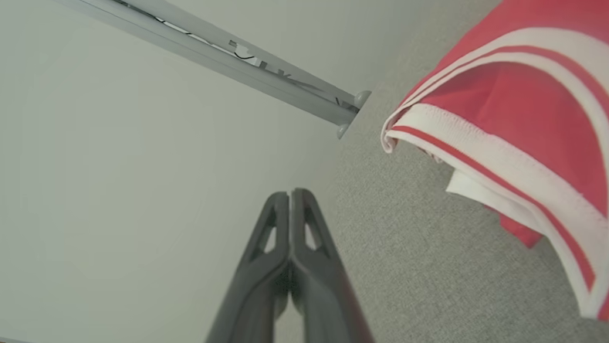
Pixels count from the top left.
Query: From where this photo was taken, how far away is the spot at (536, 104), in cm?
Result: 15.6 centimetres
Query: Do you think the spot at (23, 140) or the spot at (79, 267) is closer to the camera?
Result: the spot at (23, 140)
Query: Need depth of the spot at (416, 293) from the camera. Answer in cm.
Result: 24.7 centimetres
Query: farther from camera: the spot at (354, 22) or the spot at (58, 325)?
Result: the spot at (58, 325)
